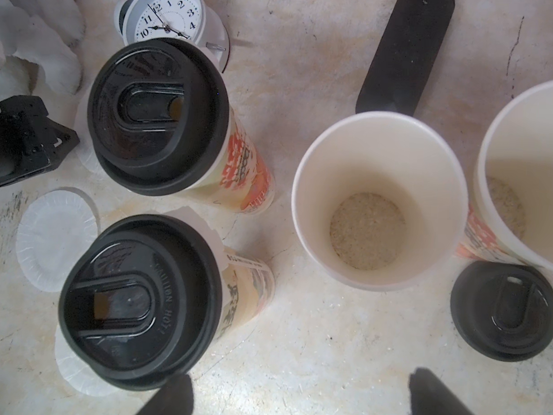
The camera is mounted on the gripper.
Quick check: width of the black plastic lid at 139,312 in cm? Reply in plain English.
The width of the black plastic lid at 139,312 is 8.1cm.
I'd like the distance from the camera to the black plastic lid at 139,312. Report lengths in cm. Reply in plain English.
In this image, the depth of the black plastic lid at 139,312 is roughly 16.0cm.
